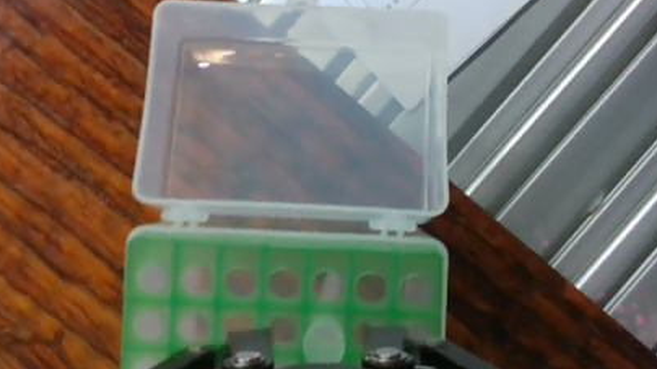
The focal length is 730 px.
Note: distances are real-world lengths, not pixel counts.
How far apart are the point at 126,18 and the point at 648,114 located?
29.9 centimetres

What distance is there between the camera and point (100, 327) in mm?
424

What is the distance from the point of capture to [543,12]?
1.337ft

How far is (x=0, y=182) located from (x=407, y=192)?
0.230 m

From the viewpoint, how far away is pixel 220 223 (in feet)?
1.002

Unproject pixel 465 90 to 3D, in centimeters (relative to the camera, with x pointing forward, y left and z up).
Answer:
(41.1, -7.8, 5.3)

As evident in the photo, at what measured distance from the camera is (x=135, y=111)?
0.416 metres

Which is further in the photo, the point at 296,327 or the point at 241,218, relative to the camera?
the point at 241,218

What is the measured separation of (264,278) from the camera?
11.21 inches

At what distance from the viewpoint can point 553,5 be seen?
0.407 meters

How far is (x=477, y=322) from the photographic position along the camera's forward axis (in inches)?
16.45

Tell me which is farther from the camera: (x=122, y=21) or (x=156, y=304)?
(x=122, y=21)

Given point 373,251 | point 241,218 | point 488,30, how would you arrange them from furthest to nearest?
point 488,30, point 241,218, point 373,251

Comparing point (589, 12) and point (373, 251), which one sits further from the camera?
point (589, 12)

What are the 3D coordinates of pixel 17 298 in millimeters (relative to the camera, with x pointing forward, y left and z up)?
(423, 176, -64)

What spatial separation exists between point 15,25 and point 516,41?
284 mm

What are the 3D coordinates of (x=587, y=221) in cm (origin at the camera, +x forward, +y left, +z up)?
(41.5, -14.6, -2.1)

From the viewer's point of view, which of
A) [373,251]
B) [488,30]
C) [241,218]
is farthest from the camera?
[488,30]

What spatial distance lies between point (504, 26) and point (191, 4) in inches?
7.31

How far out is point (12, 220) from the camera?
421 mm

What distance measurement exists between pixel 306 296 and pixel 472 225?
0.159 meters

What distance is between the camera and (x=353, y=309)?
11.19 inches

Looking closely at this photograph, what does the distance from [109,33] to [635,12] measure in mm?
296
